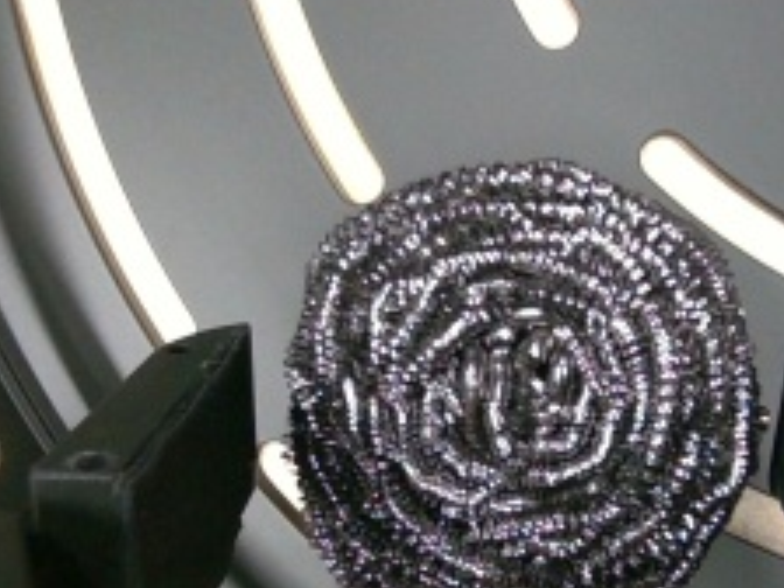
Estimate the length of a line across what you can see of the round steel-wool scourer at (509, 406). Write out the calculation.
Real span ≈ 5.0 cm
Edges: (291, 438), (755, 371)
Span in pixels = sqrt((755 - 291)^2 + (438 - 371)^2) = 469 px
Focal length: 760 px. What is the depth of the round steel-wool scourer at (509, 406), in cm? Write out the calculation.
Depth = focal length * real span / span in pixels = 760 * 5.0 / 469 = 8.1 cm
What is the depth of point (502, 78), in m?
0.125
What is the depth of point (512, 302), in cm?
7.9
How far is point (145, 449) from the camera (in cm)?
6.8
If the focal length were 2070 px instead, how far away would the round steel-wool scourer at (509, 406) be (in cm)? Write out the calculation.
Depth = focal length * real span / span in pixels = 2070 * 5.0 / 469 = 22.1 cm
